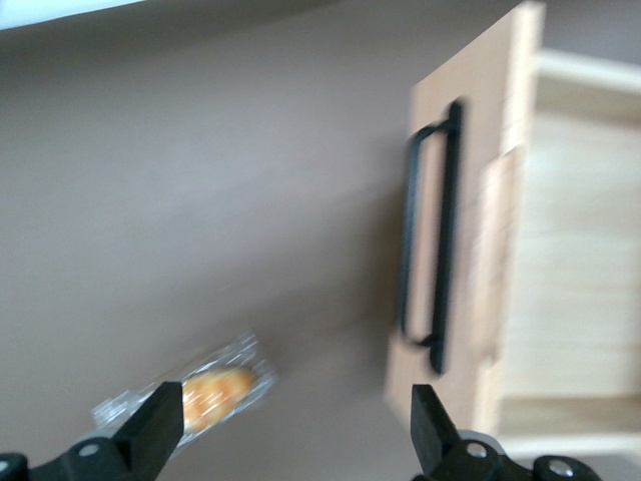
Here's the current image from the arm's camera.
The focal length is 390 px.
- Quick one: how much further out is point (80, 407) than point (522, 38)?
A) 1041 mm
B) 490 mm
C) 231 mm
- C
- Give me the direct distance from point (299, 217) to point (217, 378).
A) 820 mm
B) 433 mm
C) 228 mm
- C
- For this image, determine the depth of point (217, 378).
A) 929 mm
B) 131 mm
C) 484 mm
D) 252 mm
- C
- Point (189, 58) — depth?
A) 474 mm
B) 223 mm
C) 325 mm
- A
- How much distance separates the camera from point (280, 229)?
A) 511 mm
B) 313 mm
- A
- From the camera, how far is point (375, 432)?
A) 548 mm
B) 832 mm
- A
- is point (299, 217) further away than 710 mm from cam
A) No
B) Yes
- A
